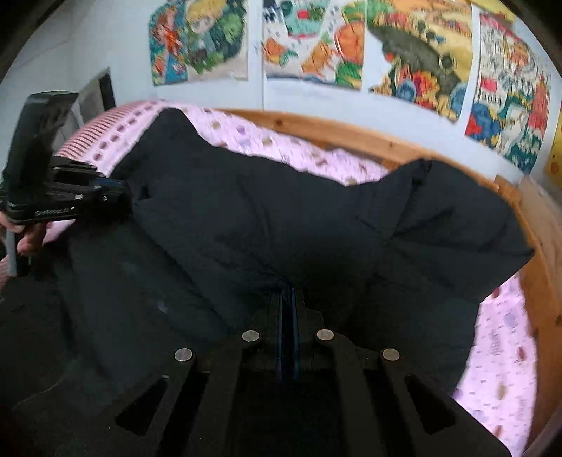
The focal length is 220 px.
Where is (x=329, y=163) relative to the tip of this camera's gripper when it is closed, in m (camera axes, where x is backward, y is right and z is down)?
(-0.184, 0.071, -0.149)

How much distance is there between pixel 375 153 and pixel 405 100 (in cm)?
16.0

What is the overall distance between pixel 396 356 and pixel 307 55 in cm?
58.1

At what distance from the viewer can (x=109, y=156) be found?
0.284 metres

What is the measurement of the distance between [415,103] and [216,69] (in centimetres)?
56.1

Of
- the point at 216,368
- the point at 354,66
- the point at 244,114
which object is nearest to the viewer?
the point at 216,368

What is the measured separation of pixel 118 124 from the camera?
0.305 m

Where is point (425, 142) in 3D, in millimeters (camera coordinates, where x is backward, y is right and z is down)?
(-402, 347, -229)

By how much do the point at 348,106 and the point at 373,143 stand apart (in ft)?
0.392

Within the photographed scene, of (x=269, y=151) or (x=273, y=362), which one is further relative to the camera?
(x=269, y=151)

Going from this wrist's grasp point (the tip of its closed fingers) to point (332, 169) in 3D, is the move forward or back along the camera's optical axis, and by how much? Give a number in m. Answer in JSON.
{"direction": "forward", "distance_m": 0.175}

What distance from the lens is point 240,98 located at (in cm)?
54.2

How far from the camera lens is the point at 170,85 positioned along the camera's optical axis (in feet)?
1.909

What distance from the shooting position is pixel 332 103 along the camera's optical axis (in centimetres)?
45.2

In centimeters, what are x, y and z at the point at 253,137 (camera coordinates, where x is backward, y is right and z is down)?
(-35.1, -5.0, -17.6)

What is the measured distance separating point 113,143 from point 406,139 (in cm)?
63.8

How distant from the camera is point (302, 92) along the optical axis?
463 millimetres

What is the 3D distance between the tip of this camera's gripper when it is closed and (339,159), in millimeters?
265

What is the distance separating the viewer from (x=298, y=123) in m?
0.471

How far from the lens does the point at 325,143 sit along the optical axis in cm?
47.1

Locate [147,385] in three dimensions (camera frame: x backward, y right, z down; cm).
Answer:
(-4.6, -4.2, 4.6)

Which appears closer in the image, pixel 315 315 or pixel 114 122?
pixel 315 315

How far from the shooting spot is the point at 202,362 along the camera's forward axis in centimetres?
6.4

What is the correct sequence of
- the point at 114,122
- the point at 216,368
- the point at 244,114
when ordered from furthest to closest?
the point at 244,114, the point at 114,122, the point at 216,368

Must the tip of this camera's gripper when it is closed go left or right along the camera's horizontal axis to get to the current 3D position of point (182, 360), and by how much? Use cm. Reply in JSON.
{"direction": "left", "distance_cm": 3.5}

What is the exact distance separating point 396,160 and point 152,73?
92.9cm
